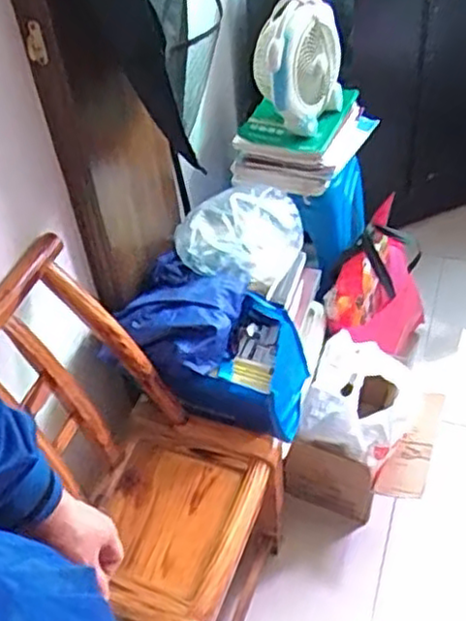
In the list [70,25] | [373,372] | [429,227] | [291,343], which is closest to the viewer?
[70,25]

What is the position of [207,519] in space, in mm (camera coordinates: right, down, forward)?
(-41, 343, 1178)

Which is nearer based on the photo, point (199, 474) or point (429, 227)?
point (199, 474)

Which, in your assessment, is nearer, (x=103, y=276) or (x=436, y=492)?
(x=103, y=276)

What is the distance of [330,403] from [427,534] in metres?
0.43

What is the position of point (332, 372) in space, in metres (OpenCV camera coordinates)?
(0.201, 0.124, 1.424)

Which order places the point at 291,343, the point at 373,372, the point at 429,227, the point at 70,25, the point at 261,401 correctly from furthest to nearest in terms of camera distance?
the point at 429,227 > the point at 373,372 > the point at 291,343 > the point at 261,401 > the point at 70,25

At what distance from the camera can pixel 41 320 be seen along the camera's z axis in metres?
1.16

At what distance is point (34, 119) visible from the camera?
3.274 ft

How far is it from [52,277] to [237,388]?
1.167 feet

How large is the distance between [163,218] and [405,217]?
3.857 feet

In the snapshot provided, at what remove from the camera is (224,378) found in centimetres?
121.7

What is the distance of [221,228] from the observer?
134.1 centimetres

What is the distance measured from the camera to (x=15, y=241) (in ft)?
3.36

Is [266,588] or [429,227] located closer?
[266,588]

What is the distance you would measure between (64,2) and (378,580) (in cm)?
118.4

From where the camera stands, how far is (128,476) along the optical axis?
48.08 inches

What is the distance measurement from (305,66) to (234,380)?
61.6cm

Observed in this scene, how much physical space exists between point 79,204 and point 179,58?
28.3 centimetres

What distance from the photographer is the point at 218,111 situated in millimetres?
1555

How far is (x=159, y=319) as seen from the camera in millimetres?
1240

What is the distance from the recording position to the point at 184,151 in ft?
3.36

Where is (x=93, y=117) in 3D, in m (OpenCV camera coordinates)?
(-0.204, -0.281, 1.015)
